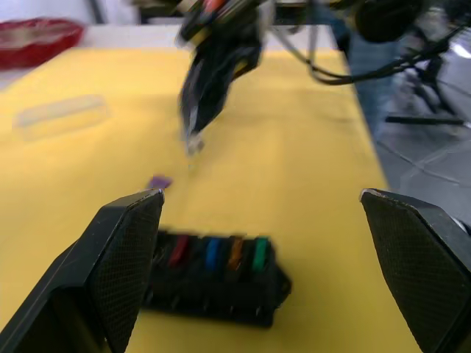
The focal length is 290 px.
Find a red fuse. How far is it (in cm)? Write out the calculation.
Location: (182, 244)
Endpoints: (171, 266), (186, 235)
Size in pixels = √((186 − 171)² + (266 − 235)²) = 34 px
Real size ≈ 2.1 cm
Depth = focal length × real size / size in pixels = 290 × 2.1 / 34 = 17.9 cm
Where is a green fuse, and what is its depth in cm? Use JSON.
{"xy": [262, 242], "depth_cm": 16.8}
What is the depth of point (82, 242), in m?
0.06
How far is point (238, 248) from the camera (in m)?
0.17
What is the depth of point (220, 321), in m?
0.17
